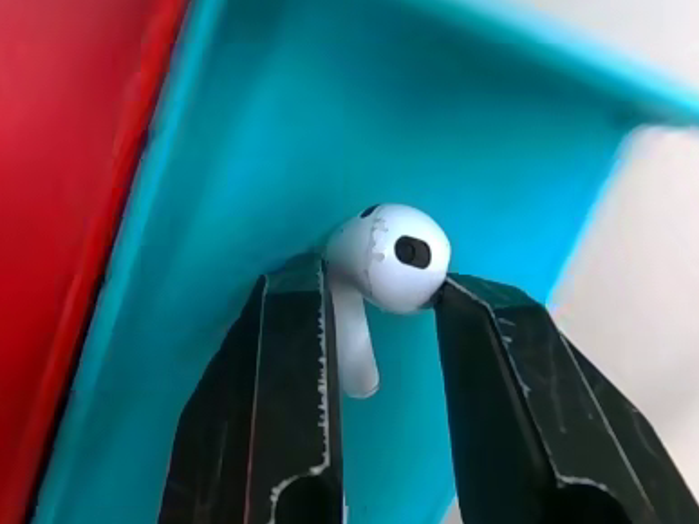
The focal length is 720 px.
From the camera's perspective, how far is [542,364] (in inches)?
2.89

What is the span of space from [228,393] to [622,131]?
8.0cm

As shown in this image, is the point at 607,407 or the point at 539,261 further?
the point at 539,261

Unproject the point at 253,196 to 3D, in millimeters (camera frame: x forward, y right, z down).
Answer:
(99, -13, -9)

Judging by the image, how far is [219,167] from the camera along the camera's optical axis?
9.5cm

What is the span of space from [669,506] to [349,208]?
0.060 m

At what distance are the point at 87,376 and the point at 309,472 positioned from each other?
0.131ft

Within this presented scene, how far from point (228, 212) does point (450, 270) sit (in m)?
0.038

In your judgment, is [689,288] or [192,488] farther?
[689,288]

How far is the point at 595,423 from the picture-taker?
0.223 ft

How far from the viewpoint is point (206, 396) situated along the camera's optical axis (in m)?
0.068

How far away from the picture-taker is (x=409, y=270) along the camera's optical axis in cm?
9.3

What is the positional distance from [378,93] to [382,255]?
24 mm

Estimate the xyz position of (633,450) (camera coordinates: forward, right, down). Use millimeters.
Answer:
(66, 26, 17)

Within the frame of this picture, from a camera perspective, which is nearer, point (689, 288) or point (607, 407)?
point (607, 407)

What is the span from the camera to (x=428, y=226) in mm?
94

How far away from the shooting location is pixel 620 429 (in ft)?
0.223

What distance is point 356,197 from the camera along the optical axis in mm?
106

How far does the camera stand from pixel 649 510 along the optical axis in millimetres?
61

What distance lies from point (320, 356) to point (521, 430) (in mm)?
21

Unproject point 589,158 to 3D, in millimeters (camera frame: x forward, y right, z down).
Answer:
(115, 39, -17)
